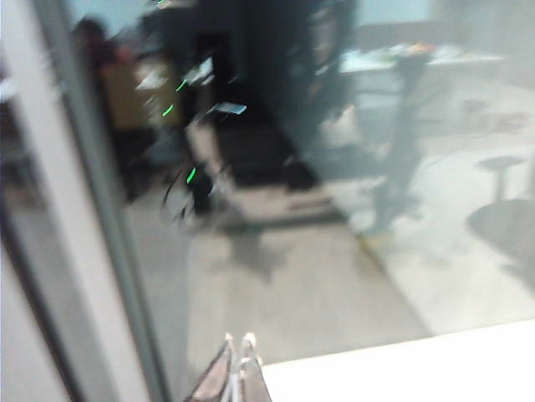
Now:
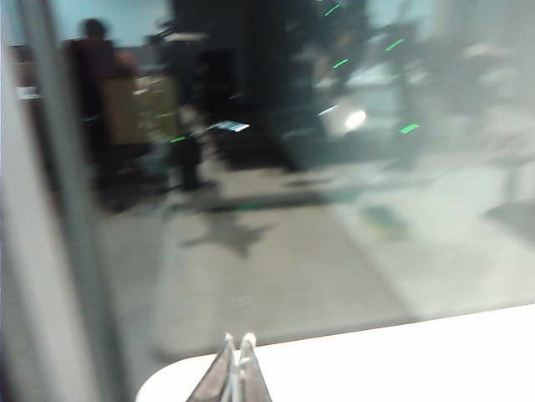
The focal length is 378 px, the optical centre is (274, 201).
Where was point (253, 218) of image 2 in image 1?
[264, 241]
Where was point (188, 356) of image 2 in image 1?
hidden
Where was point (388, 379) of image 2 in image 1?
[375, 399]
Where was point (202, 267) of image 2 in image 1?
[224, 295]
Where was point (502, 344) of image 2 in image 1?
[467, 366]
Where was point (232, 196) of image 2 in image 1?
[245, 217]
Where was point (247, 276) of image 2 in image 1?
[262, 303]
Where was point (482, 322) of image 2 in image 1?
[453, 346]
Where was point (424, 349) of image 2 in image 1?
[404, 372]
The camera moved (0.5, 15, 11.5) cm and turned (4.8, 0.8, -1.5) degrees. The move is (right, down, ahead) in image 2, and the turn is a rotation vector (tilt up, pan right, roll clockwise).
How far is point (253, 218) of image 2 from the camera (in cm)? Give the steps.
Match in image 1: (264, 241)
Lens distortion: small
With the camera's turn undone = (264, 241) rotated by (-4.8, -0.8, 1.5) degrees = (257, 273)
Shift in y = 273 - 218 = 55 px
Pixels from centre = 273 - 201 = 72 px
Depth = (focal length · move down - pixels from centre · move ahead) / shift = (378 · 15 - 72 · 11.5) / 55 = (5670 - 828) / 55 = 4842 / 55 = 88.0 cm
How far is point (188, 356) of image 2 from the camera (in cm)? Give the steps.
Match in image 1: hidden, so can't triangulate
Estimated depth ≈ 50.6 cm
